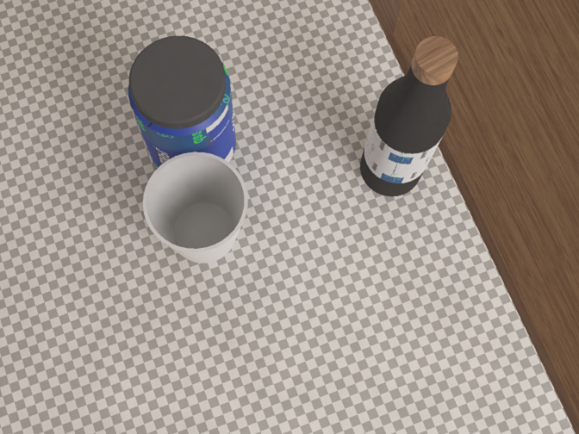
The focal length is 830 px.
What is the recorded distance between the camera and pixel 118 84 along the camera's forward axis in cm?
82.8

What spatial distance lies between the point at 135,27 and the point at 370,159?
289 millimetres

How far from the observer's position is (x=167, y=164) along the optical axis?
2.310 feet

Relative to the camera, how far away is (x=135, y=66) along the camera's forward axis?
2.208ft

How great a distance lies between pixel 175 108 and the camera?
66.3 cm

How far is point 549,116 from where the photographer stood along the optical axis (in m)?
1.33

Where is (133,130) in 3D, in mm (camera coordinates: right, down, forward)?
(-155, -86, 814)

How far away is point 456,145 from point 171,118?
1.21 meters

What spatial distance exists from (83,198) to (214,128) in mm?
178

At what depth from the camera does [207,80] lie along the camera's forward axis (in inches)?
26.41

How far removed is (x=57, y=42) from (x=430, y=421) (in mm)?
521

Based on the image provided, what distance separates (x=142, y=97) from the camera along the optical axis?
0.67 metres

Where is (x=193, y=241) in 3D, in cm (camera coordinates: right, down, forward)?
(-9.1, 2.3, 77.9)

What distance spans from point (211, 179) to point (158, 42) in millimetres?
133

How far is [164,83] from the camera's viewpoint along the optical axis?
66.9cm

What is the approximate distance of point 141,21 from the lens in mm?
849

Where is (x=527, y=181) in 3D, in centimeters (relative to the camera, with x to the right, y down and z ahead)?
(42.6, -6.4, 150.0)

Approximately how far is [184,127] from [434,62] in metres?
0.21
